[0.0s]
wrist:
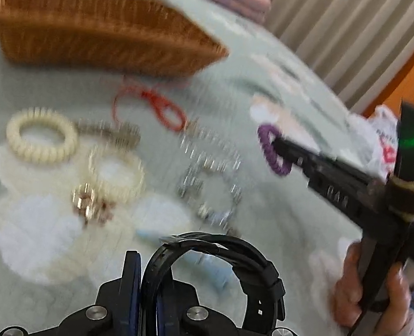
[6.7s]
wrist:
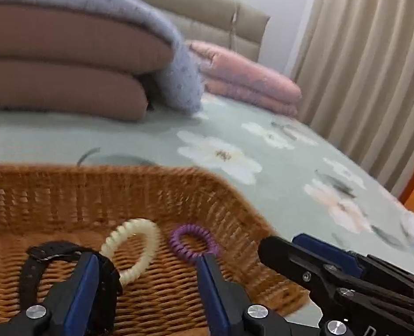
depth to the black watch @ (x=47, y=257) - 11.5cm.
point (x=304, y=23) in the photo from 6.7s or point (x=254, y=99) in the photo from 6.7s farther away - Point (x=304, y=23) in the photo from 6.7s.
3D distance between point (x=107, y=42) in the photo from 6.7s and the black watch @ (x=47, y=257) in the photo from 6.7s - 47.5cm.
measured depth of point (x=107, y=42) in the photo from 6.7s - 47.0cm.
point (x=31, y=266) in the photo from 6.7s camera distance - 11.2cm.
